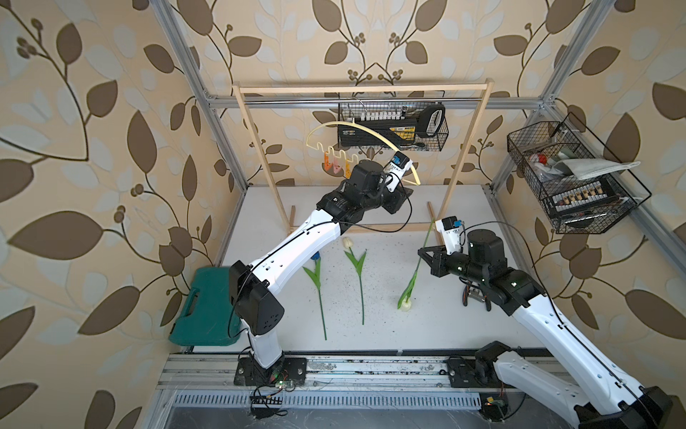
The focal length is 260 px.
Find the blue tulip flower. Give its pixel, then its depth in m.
(316, 276), 0.933 m
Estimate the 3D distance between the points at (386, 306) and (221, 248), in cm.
70.6
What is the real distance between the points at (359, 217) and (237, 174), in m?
0.865
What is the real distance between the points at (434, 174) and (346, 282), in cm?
64.3
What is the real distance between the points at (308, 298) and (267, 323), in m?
0.430
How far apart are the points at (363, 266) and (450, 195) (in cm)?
39.6
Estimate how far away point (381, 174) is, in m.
0.564
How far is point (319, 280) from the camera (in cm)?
94.2
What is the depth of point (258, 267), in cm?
46.6
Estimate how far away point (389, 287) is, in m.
0.927
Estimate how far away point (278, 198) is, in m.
0.896
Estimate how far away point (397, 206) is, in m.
0.648
